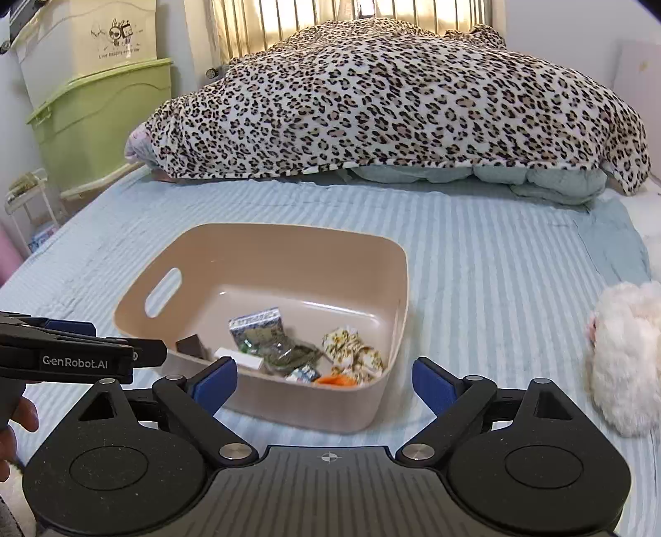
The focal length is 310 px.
What distance separates the blue-white packet at column 254, row 324 from the camera, in meters?
0.346
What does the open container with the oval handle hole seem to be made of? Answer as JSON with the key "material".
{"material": "plastic"}
The leopard-print blanket at column 393, row 102 and the tan plastic basket at column 264, row 235: which of them is farther from the lens?
leopard-print blanket
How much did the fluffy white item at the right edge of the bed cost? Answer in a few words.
Can't tell from the photo.
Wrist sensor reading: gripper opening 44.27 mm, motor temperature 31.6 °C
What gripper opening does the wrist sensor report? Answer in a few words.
44.27 mm
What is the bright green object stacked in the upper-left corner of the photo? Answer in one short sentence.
It is a storage bin with a lid.
Between the dark box at column 191, row 345 and the point at column 427, row 120, which is further from where the shot was taken?
point at column 427, row 120
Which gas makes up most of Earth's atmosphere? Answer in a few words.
Nitrogen
